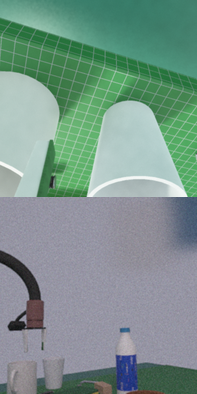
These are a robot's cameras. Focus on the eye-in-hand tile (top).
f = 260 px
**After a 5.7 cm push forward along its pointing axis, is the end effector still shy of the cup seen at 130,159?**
no

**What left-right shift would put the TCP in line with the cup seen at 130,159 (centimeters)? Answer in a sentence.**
The left-right offset of the cup seen at 130,159 with respect to the end effector is 0.8 cm right.

